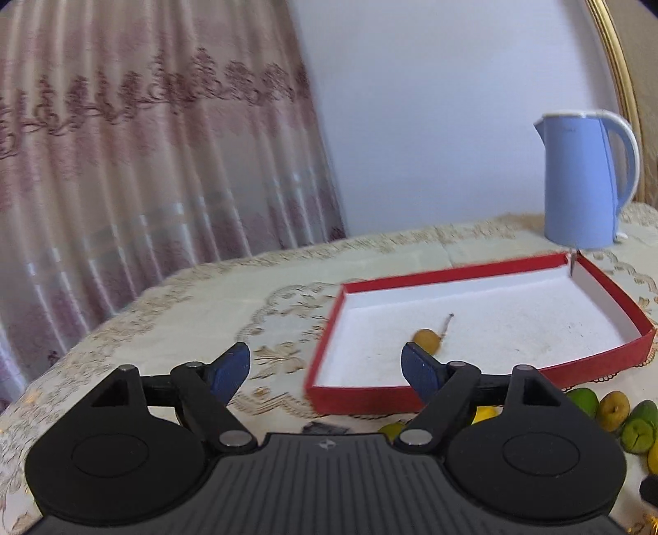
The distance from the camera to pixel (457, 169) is 1115 mm.
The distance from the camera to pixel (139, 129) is 772 mm.
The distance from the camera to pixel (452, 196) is 1171 mm.
